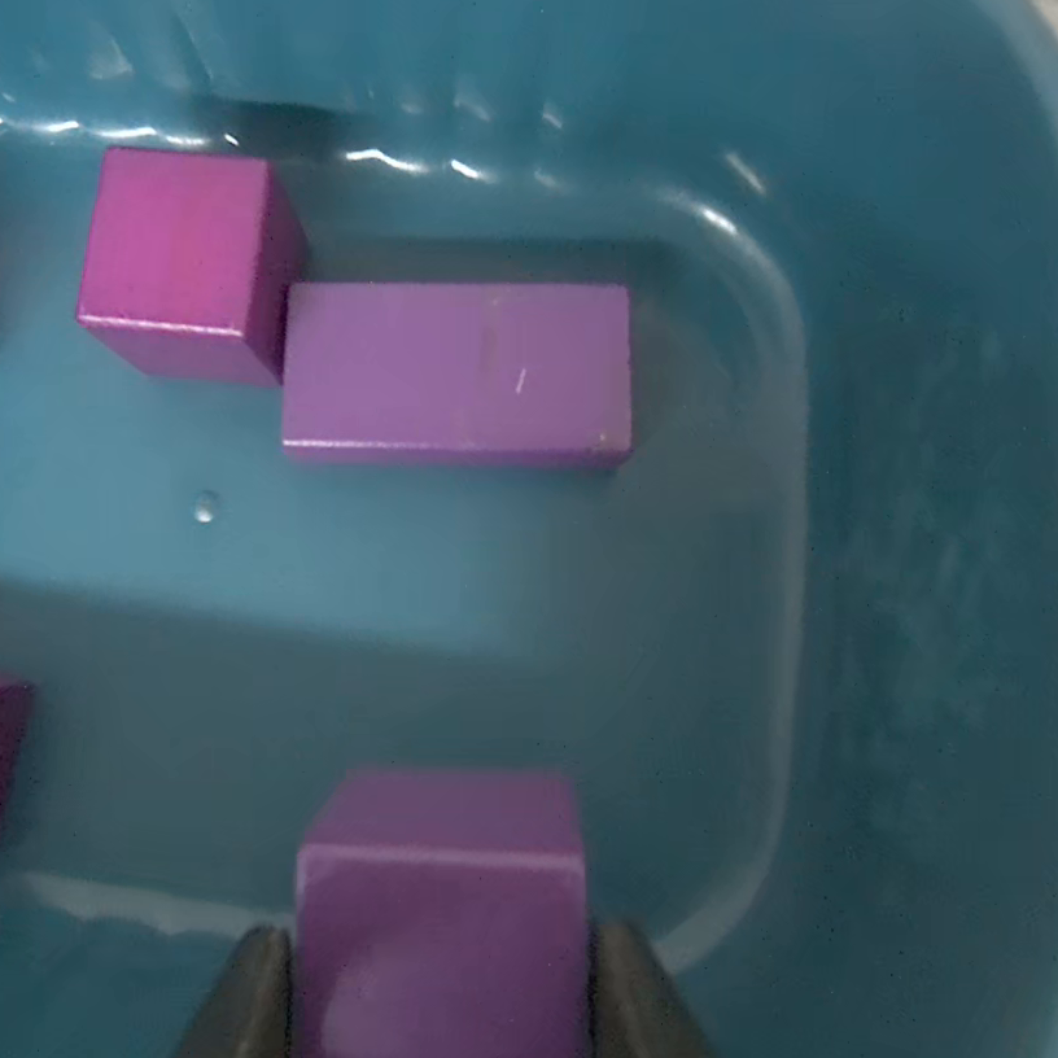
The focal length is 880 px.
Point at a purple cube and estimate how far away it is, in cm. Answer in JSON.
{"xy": [438, 864], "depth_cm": 8.6}
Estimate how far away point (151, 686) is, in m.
0.16
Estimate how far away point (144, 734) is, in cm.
15.8
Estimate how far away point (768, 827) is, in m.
0.15
